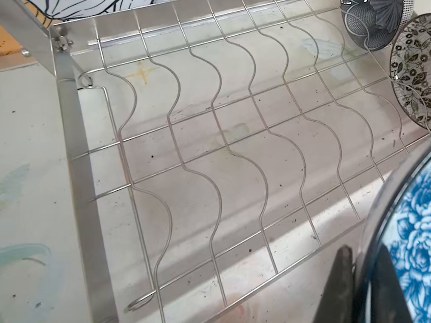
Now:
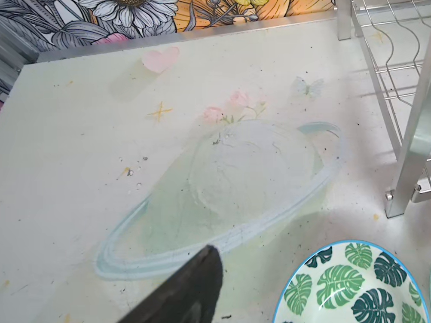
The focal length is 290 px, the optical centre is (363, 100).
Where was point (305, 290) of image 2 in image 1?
out of view
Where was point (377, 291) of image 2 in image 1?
out of view
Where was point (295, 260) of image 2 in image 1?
out of view
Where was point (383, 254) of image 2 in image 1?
out of view
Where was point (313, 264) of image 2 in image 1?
out of view
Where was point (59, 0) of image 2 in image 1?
out of view
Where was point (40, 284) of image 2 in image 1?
out of view
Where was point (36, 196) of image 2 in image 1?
out of view
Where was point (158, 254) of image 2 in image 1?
out of view
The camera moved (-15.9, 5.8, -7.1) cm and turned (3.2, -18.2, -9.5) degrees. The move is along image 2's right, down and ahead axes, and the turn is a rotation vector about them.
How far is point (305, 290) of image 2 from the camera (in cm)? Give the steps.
Same point in image 1: out of view, so can't triangulate
Depth by eye ≈ 25.2 cm
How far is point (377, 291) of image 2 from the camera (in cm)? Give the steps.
Same point in image 1: out of view, so can't triangulate
Depth by eye ≈ 27.0 cm
